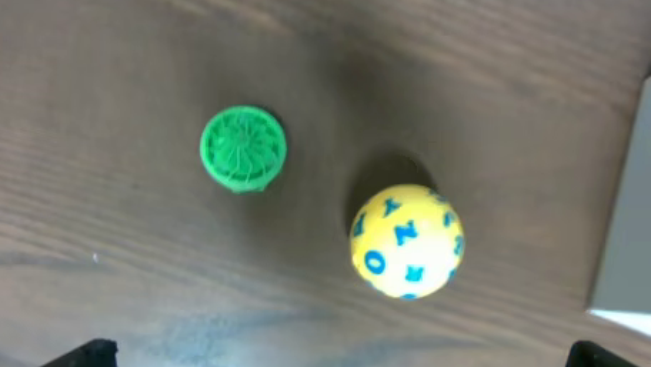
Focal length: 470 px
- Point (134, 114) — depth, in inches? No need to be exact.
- Looking through the camera, point (134, 114) is about 12 in away.
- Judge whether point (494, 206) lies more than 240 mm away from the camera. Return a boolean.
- True
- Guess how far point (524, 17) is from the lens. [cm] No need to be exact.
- From the lens, point (524, 17) is about 35 cm away.
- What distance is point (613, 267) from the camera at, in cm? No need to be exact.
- From the viewpoint of this photo, point (613, 267) is 31 cm away.
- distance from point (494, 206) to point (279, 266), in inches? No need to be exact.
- The vector from point (494, 206) to point (279, 266) has a length of 6 in.
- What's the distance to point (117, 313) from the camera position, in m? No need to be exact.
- Point (117, 313) sits 0.28 m from the camera.
